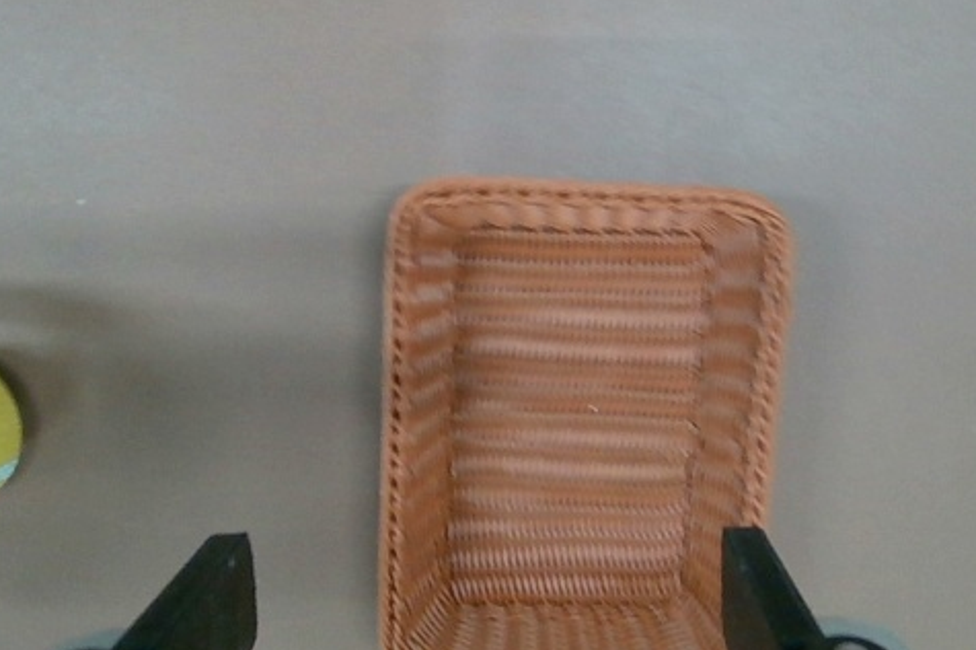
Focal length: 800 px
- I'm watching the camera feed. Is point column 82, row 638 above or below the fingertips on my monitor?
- Below.
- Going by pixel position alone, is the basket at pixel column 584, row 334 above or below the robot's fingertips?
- Above.
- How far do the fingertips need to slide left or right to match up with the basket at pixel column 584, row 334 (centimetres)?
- 4.3 cm right.
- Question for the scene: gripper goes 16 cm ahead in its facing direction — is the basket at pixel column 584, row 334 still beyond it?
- Yes.
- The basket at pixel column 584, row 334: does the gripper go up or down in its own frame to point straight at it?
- Down.
